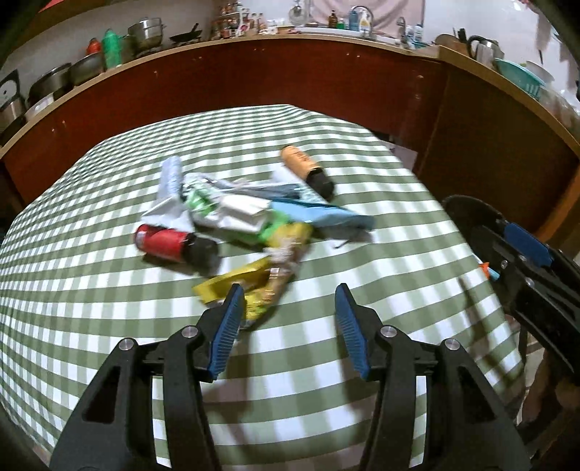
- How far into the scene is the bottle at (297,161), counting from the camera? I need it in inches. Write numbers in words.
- Eight inches
